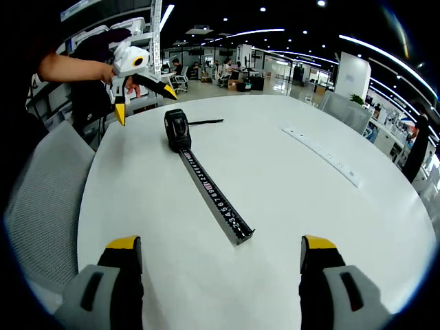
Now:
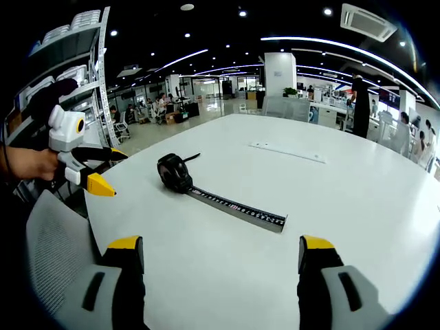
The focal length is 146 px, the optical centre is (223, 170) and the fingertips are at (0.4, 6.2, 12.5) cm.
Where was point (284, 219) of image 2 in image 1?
[250, 232]
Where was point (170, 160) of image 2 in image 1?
[172, 114]
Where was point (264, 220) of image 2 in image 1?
[226, 219]
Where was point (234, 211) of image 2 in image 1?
[205, 191]
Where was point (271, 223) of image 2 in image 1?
[230, 228]
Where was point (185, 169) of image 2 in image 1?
[185, 127]
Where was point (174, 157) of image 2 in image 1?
[179, 112]
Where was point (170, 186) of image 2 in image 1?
[169, 141]
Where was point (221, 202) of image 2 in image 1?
[200, 175]
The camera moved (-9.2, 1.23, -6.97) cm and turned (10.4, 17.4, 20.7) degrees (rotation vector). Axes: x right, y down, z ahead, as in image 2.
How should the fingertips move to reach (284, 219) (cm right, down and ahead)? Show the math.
Match in image 1: (250, 232)
Lens distortion: too large to triangulate
Depth by eye ≈ 22.9 cm
Right of the camera ≈ 10.8 cm
Down from the camera ≈ 8.5 cm
Offset = (right, down, depth) - fingertips = (10.8, 8.5, 22.9) - (0.4, 6.2, 12.5) = (10.4, 2.3, 10.4) cm
Is that point where the fingertips would close? no
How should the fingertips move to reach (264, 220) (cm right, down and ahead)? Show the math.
Match in image 1: (226, 219)
Lens distortion: small
Without the rotation = (226, 219) rotated by (-10.4, -17.4, -20.7) degrees = (204, 255)
Parallax in x = 204 - 264 = -60 px
Pixels from centre = 204 - 223 = -19 px
Depth = (focal length * move right - pixels from centre * move ahead) / parallax = (146 * (-9.2) - (-19) * (-6.97)) / (-60) = (-1343.2 - 132.43) / (-60) = -1475.63 / (-60) = 24.6 cm
Right of the camera ≈ 7.4 cm
Down from the camera ≈ 9.0 cm
Offset = (right, down, depth) - fingertips = (7.4, 9.0, 24.6) - (0.4, 6.2, 12.5) = (7.0, 2.8, 12.1) cm
Is that point where the fingertips would close? no
